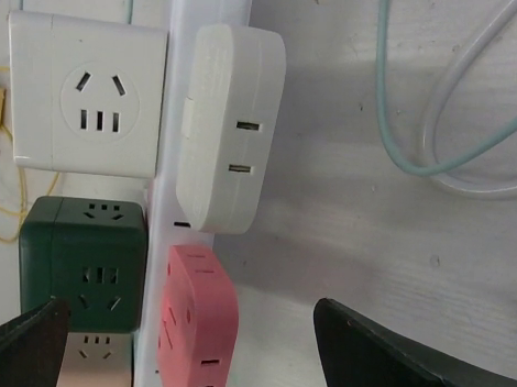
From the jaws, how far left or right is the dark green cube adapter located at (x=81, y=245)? 4.8 cm left, more or less.
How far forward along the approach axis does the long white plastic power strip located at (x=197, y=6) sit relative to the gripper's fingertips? Close to 8.1 cm.
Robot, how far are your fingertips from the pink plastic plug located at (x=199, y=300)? The gap is 0.5 cm.
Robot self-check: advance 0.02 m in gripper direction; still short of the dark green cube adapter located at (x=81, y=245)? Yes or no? yes
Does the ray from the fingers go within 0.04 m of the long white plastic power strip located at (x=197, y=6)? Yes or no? no
